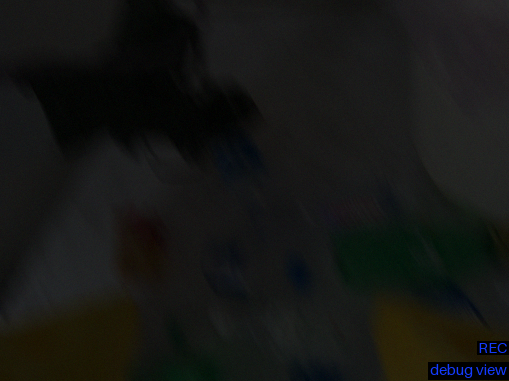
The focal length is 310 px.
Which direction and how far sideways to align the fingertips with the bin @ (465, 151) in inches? Best guess: 5.9 inches right.
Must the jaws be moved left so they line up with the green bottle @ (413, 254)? No.
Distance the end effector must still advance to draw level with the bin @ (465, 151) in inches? That'd be 5.8 inches.
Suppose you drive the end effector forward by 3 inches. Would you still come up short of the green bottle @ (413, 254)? Yes.
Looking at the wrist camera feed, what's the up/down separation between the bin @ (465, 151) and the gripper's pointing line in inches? I'd say 0.2 inches up.
